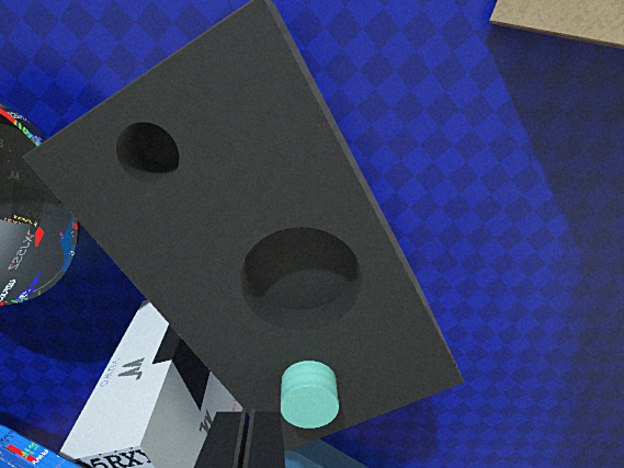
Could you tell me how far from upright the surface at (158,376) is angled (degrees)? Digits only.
0
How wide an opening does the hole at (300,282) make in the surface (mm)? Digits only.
40
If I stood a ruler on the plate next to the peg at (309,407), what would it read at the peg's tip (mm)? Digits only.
13
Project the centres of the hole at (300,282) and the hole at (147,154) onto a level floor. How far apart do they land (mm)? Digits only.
60
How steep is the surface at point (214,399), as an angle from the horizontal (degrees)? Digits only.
90
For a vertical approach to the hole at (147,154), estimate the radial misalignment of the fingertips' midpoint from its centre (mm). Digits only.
59
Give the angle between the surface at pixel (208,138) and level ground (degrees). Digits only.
0
